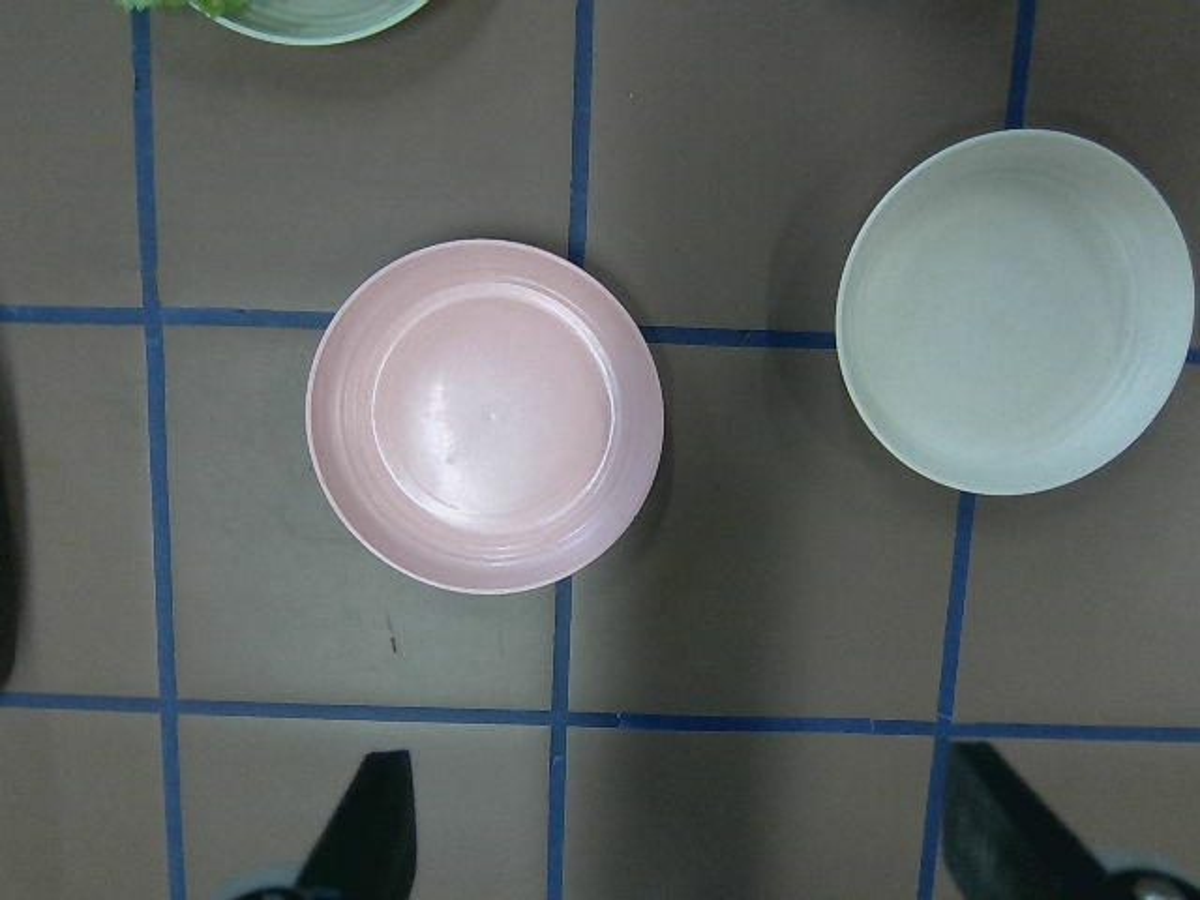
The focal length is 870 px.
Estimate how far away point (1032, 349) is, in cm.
50.5
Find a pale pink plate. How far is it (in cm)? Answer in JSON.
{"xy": [484, 398], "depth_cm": 50.9}
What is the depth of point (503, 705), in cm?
54.4
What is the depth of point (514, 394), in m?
0.509
